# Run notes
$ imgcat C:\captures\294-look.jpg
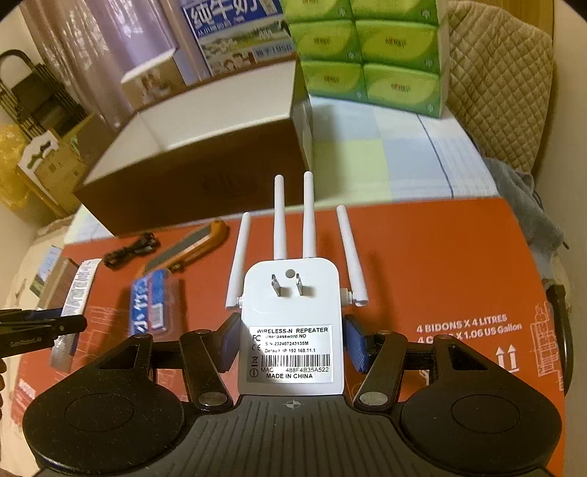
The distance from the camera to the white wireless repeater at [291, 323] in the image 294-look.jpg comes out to 12.9 cm.
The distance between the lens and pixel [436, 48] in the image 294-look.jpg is 26.4 cm.
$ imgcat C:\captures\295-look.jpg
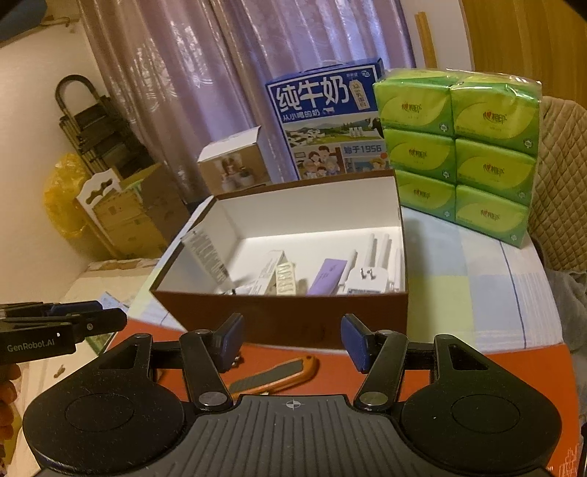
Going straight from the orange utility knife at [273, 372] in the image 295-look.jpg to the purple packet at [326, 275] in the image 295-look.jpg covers 16.5 cm.
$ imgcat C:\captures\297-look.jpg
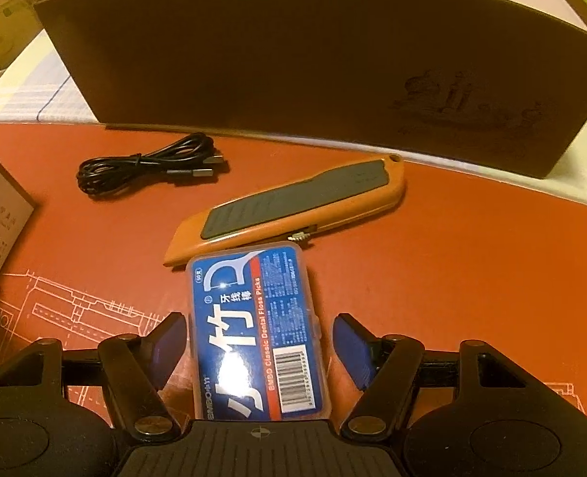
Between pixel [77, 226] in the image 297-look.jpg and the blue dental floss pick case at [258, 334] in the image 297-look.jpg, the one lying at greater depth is pixel [77, 226] in the image 297-look.jpg.
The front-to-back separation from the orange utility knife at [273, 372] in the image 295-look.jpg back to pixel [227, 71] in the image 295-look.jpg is 89.2 cm.
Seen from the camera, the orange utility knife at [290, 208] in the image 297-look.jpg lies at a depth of 19.0 cm.
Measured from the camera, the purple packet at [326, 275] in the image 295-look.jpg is 41.5 cm away.
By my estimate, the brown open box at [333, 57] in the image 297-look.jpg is 16.8 cm from the camera.
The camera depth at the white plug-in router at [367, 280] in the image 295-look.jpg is 36.5 cm.
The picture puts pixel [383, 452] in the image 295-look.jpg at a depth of 4.1 cm.
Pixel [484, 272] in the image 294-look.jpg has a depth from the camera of 22.2 cm.
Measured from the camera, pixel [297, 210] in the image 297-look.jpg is 19.0 cm away.
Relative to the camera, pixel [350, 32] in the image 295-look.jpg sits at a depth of 92.5 cm.
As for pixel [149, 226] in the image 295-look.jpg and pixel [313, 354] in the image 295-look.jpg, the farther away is pixel [149, 226] in the image 295-look.jpg.
